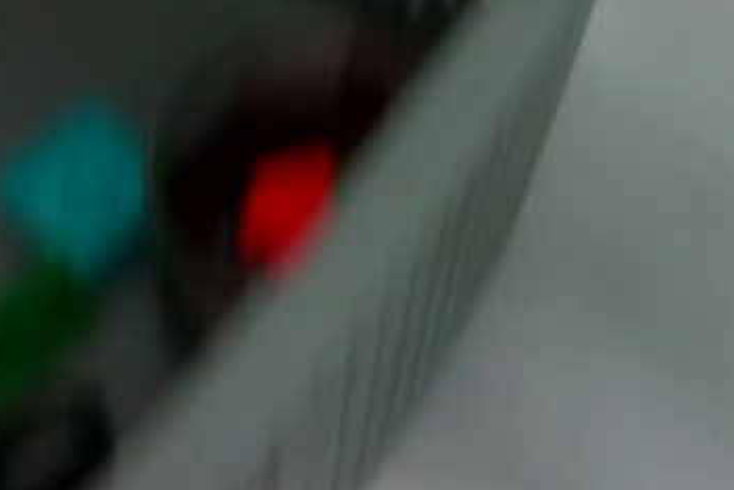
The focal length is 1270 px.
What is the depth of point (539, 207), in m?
0.37
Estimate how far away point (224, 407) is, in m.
0.15
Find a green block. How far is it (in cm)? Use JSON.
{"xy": [11, 343], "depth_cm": 30.9}
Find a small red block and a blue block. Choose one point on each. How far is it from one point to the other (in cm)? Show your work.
Small red block: pixel (290, 192), depth ≈ 33.4 cm
Blue block: pixel (71, 192), depth ≈ 33.1 cm
Difference in the image plane ≈ 5.6 cm
Depth difference = 33.4 − 33.1 = 0.3 cm
Total distance = √(difference in the image plane² + depth difference²) = √(5.6² + 0.3²) = 5.6 cm
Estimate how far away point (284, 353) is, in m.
0.16
